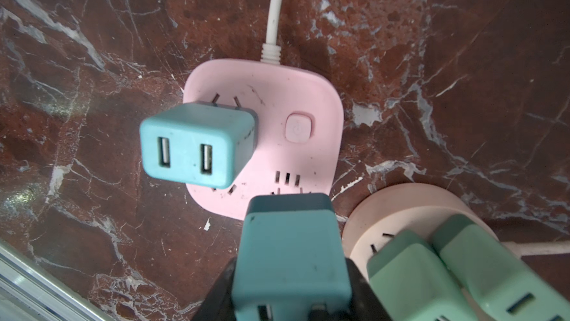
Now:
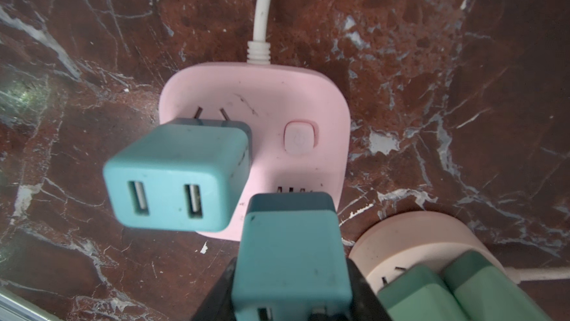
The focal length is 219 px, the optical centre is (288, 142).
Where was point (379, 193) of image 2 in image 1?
[367, 166]
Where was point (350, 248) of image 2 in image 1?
[343, 224]
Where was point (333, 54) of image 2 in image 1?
[313, 33]
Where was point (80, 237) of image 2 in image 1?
[101, 214]
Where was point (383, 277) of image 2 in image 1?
[371, 245]
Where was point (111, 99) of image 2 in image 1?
[128, 85]
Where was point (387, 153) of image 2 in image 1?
[370, 124]
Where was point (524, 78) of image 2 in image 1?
[496, 44]
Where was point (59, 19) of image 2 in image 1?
[89, 20]
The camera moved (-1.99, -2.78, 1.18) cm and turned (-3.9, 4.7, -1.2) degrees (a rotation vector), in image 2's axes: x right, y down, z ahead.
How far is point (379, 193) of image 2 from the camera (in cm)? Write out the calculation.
Match in image 1: (367, 166)
Lens distortion: small
Corrected for the turn = (367, 166) rotated by (3.9, -4.7, 1.2) degrees = (347, 152)
Shift in y = 152 − 193 = -41 px
Pixels from centre = 152 − 142 = 10 px
Depth = (focal length × move down − pixels from centre × move ahead) / shift = (219 × (-2.78) − 10 × 1.18) / (-41) = (-608.82 − 11.8) / (-41) = -620.62 / (-41) = 15.1 cm
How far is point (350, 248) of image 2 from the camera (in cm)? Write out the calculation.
Match in image 1: (343, 224)
Lens distortion: small, but non-square pixels can throw off triangulation
Estimated depth ≈ 17.5 cm
